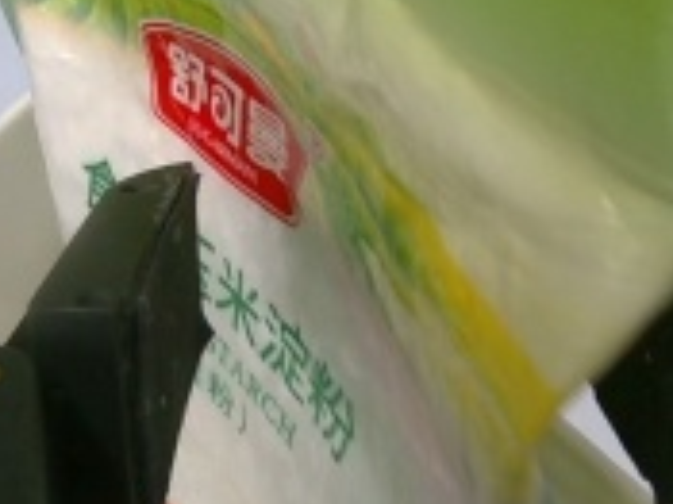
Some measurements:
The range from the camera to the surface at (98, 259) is 8 centimeters.
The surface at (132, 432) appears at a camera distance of 8 centimeters.
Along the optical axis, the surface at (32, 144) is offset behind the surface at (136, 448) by 11 centimeters.
